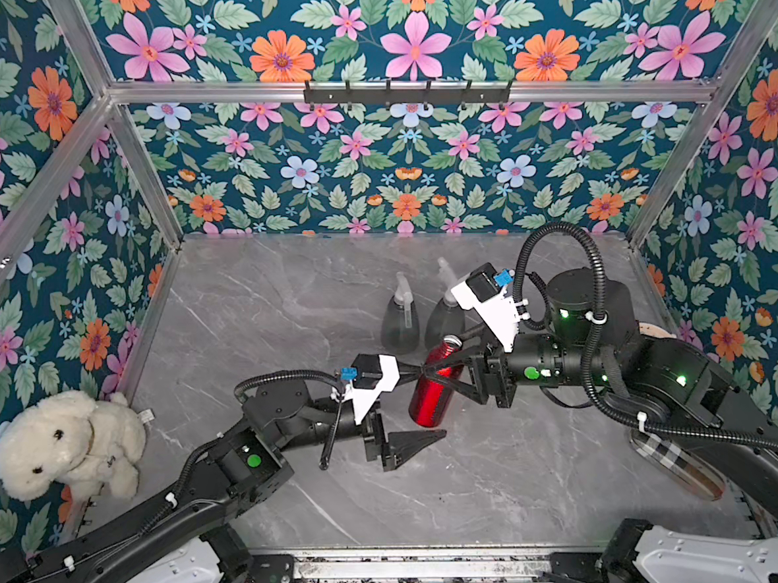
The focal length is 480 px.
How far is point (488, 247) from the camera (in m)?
1.21
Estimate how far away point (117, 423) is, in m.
0.84
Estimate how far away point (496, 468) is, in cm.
86.8
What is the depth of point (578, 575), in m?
0.75
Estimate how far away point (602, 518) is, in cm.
81.9
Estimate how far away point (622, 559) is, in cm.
64.3
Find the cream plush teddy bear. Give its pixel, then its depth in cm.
(64, 439), 73.5 cm
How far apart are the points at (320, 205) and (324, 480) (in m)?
0.64
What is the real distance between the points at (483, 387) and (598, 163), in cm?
80.1
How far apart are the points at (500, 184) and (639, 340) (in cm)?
73.4
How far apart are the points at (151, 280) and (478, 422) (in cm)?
83.7
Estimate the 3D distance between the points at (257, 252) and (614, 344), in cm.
94.1
